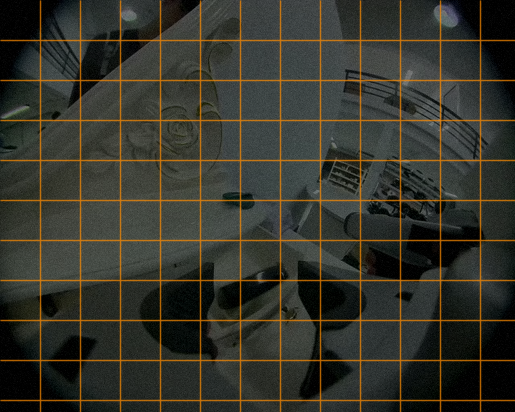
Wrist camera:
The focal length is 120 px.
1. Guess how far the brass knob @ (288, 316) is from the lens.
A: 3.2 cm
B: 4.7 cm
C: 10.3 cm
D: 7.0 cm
C
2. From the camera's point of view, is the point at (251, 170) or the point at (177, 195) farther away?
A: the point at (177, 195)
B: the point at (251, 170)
B
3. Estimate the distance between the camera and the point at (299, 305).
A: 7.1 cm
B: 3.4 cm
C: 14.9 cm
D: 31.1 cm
C
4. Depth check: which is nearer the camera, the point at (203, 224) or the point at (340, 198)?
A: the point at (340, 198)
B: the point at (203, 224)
B
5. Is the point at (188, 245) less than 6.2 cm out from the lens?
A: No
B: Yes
A
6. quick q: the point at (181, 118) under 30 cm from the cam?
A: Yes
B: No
A
